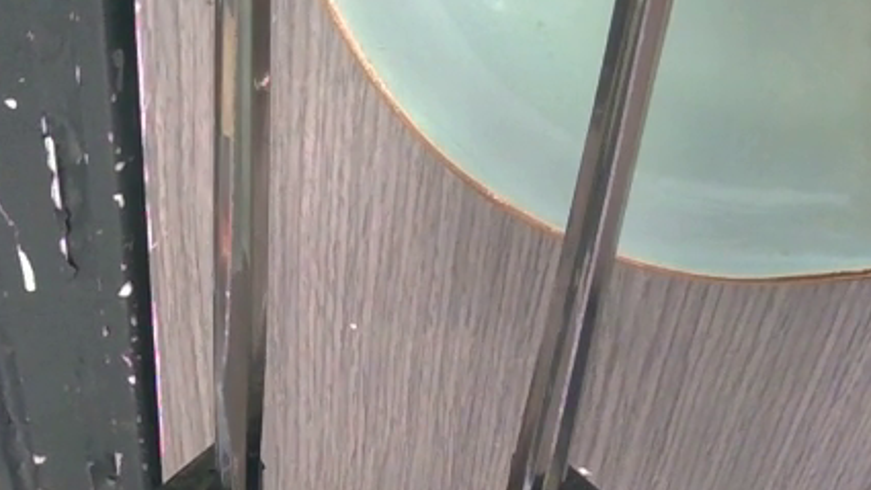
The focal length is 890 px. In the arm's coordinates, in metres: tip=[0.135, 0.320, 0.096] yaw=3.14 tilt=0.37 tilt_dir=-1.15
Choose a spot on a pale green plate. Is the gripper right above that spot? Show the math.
Pale green plate: pixel (691, 119)
Going straight down, the gripper lands at: (442, 249)
Gap right in the image ≈ 0.053 m
Gap up in the image ≈ 0.040 m
Image right, in the arm's axes = (cos(yaw), sin(yaw)) = (cos(3.14), sin(3.14)) = (-1.000, 0.002)
Image up, in the arm's axes = (-sin(yaw), cos(yaw)) = (-0.002, -1.000)
Move = gap right * image right + gap up * image up = 0.053 * (-1.000, 0.002) + 0.040 * (-0.002, -1.000) = (-0.053, -0.040) m
Target = tip + move = (0.135, 0.320) + (-0.053, -0.040) = (0.082, 0.280) m
Length of the move = sqrt((-0.053)^2 + (-0.040)^2) = 0.066 m
Lined up (within 0.02 m)? 0.066 >= 0.02, so no
